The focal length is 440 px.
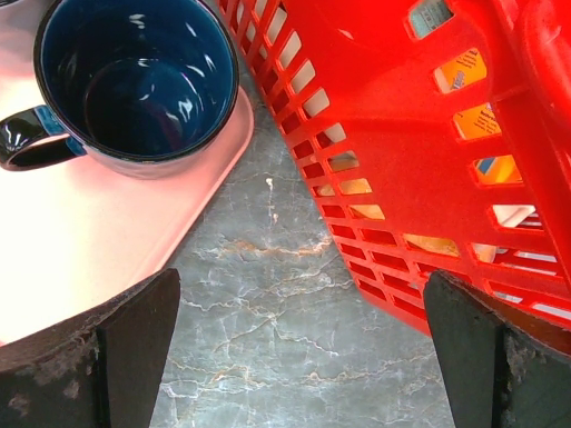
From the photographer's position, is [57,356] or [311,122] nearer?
[57,356]

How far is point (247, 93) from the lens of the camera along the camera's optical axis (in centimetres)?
31.0

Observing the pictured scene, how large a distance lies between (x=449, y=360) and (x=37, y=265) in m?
0.239

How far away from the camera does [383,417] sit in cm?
32.6

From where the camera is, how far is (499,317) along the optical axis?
9.5cm

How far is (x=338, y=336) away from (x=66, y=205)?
0.203m

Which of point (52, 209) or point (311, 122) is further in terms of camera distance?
point (52, 209)

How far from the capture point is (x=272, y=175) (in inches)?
12.31

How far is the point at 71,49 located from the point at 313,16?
4.94 inches

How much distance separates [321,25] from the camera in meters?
0.180

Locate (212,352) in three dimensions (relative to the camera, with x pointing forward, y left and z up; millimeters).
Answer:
(292, 49, -93)

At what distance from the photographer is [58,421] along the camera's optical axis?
0.079m

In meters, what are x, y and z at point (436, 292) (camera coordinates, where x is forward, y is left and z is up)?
(0.134, -0.048, -0.025)

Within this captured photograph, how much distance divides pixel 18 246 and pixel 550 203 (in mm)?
272

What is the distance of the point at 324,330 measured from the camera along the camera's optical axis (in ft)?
1.037

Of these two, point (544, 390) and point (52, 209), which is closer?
point (544, 390)

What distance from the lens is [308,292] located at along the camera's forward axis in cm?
31.5

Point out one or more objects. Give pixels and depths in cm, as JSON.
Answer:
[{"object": "navy mug", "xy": [136, 66], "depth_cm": 27.7}]
